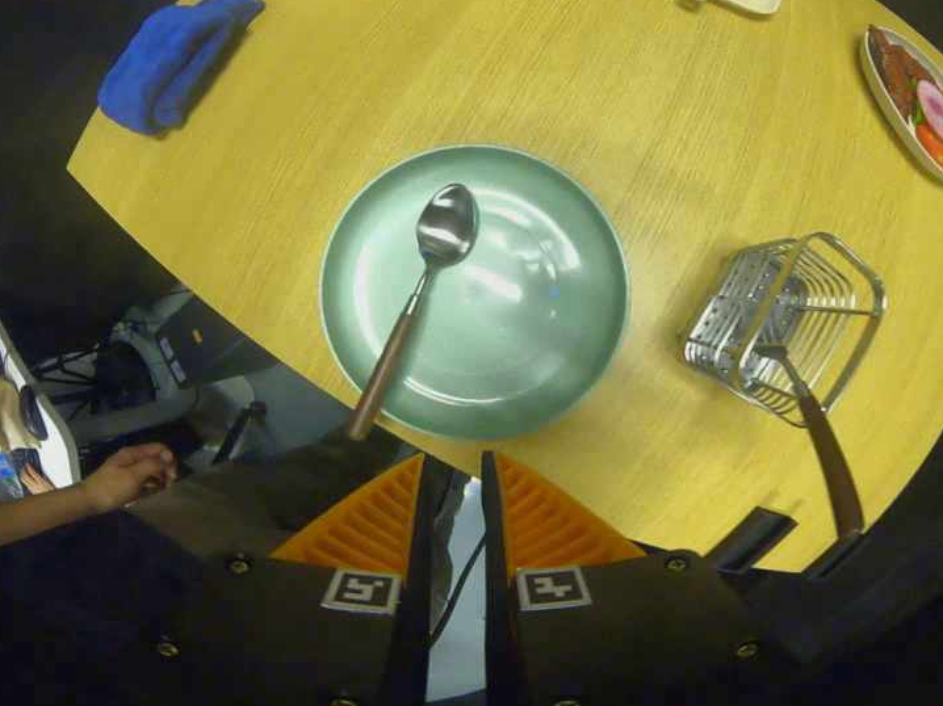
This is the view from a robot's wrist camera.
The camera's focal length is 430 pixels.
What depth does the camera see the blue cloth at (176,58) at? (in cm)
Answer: 28.4 centimeters
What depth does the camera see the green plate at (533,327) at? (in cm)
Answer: 29.0 centimeters
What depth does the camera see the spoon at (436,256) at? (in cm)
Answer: 29.4 centimeters
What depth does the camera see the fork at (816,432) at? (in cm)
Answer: 15.3 centimeters
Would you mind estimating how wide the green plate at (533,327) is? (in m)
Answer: 0.211 meters
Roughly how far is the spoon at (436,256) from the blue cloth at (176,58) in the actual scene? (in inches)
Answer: 13.6 inches
